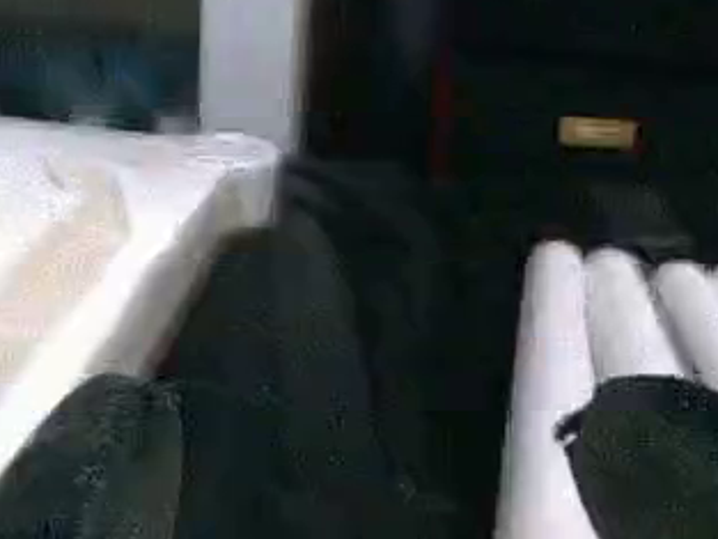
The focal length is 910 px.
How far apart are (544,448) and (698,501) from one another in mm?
180

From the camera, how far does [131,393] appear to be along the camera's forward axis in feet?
0.30

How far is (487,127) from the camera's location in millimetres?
625

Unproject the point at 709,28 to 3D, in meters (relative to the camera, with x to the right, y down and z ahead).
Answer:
(0.221, -0.152, 0.597)

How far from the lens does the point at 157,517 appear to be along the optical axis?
3.45 inches

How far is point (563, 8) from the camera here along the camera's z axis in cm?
59.4

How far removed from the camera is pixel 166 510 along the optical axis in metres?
0.09

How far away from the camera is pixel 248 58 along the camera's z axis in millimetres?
580

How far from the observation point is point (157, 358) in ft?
1.09

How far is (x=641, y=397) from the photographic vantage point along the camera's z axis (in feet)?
0.30

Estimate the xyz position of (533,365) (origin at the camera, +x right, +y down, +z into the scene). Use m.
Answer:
(0.059, 0.033, 0.312)

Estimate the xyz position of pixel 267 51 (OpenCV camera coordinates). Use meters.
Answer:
(-0.058, -0.135, 0.578)

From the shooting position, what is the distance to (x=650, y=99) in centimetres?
61.5
